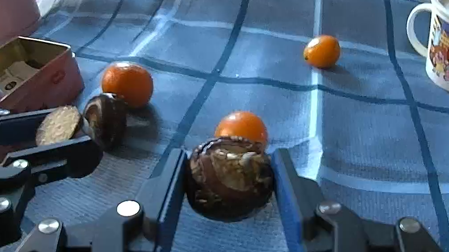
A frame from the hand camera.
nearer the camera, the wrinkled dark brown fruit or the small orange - the wrinkled dark brown fruit
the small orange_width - 1.4 in
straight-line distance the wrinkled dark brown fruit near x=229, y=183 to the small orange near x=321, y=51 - 8.4 in
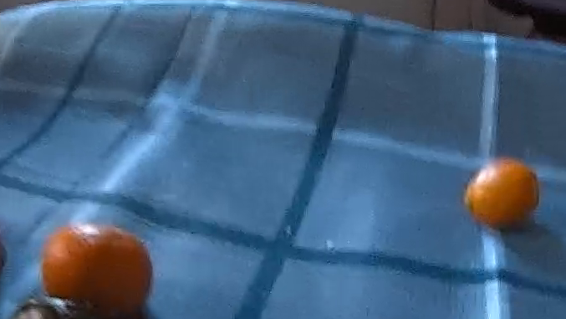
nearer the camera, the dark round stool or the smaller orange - the smaller orange
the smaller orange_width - 1.5 in
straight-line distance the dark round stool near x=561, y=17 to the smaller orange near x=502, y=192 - 71.4 in
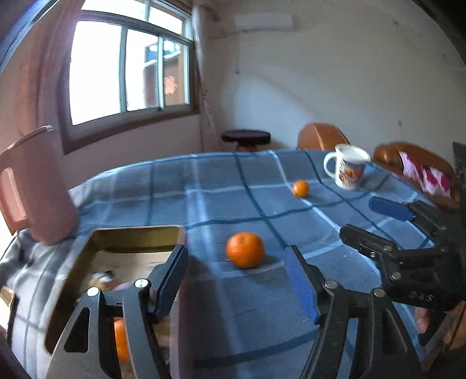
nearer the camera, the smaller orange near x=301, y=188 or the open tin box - the open tin box
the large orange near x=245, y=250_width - 1.9 in
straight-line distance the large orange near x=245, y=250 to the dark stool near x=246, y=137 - 77.7 in
